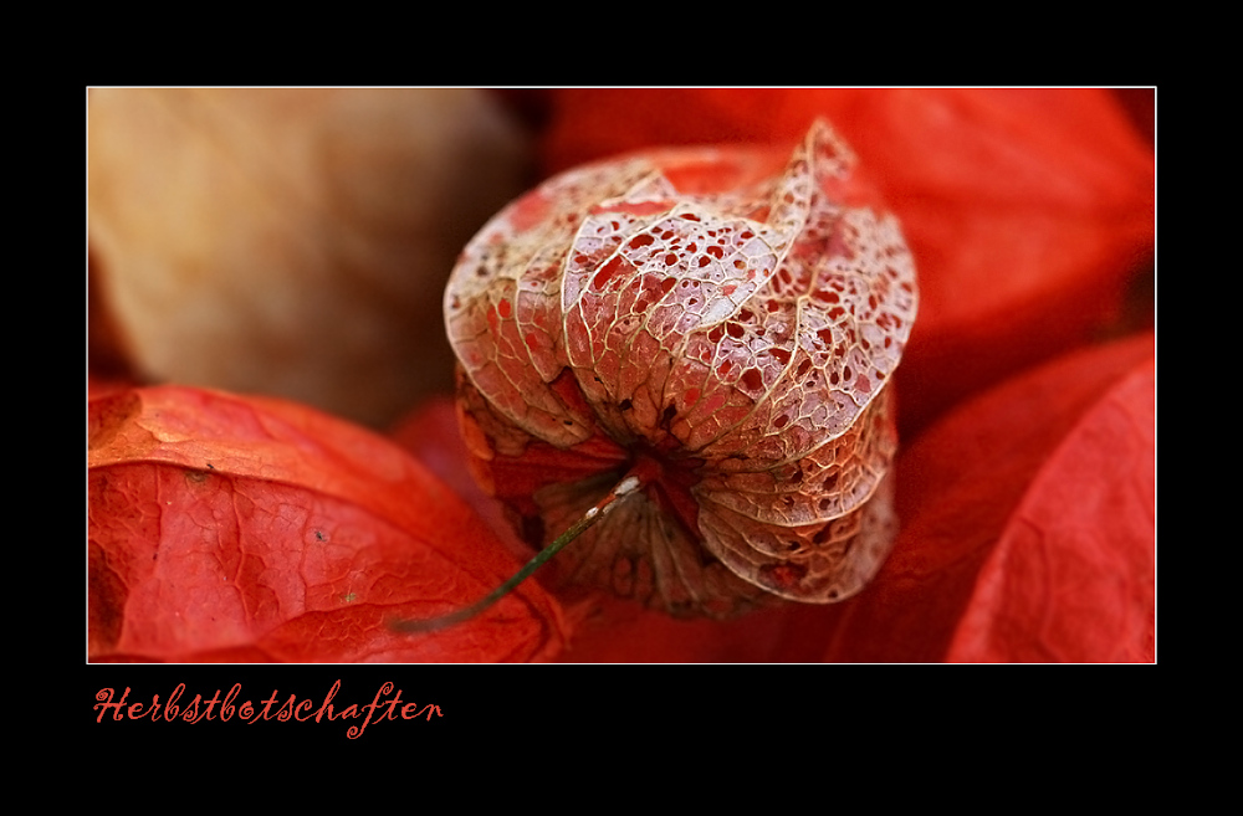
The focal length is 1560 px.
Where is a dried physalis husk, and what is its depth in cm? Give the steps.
Location: (691, 371)
Opposite edges: (587, 167), (814, 602)
Span in pixels = √((814 − 587)² + (602 − 167)²) = 491 px
Physical span ≈ 4.3 cm
Distance = focal length × physical span ÷ span in pixels = 1560 × 4.3 ÷ 491 = 13.7 cm
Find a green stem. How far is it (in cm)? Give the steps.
Location: (531, 564)
Opposite edges: (399, 631), (640, 482)
Span in pixels = √((640 − 399)² + (631 − 482)²) = 283 px
Physical span ≈ 2.4 cm
Distance = focal length × physical span ÷ span in pixels = 1560 × 2.4 ÷ 283 = 13.2 cm
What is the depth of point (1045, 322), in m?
0.163
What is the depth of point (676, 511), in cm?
13.8
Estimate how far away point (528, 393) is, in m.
0.135
